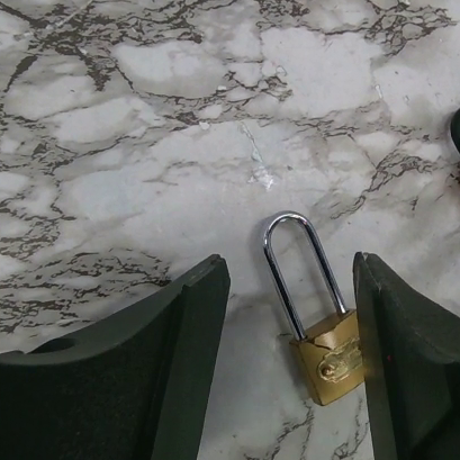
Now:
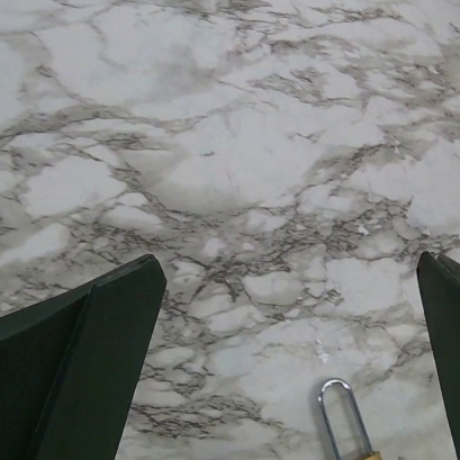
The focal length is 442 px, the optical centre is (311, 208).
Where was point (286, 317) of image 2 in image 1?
[200, 119]
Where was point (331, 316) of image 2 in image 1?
[273, 118]
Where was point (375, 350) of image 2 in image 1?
[341, 169]
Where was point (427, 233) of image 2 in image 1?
[406, 1]
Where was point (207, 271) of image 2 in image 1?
[38, 30]
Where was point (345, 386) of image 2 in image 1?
[303, 221]
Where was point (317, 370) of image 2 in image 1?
[258, 201]
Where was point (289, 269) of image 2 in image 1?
[199, 38]
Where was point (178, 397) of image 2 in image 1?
[6, 262]
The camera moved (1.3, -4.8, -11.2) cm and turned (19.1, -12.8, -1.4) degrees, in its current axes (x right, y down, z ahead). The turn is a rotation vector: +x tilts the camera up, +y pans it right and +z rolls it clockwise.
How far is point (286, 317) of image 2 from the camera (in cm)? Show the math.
In image 1: (200, 119)
Lens distortion: small
With the camera's turn undone = (200, 119) rotated by (-19.1, 12.8, 1.4) degrees = (303, 268)
Parallax in y = 268 − 317 = -49 px
Pixels from centre = 268 − 208 = 60 px
Depth = (focal length × move down − pixels from centre × move ahead) / parallax = (442 × (-4.8) − 60 × (-11.2)) / (-49) = (-2121.6 − (-672)) / (-49) = -1449.6 / (-49) = 29.6 cm
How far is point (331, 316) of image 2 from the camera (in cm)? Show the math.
In image 1: (273, 118)
Lens distortion: small
With the camera's turn undone = (273, 118) rotated by (-19.1, 12.8, 1.4) degrees = (373, 268)
Parallax in y = 268 − 316 = -48 px
Pixels from centre = 268 − 208 = 60 px
Depth = (focal length × move down − pixels from centre × move ahead) / parallax = (442 × (-4.8) − 60 × (-11.2)) / (-48) = (-2121.6 − (-672)) / (-48) = -1449.6 / (-48) = 30.2 cm
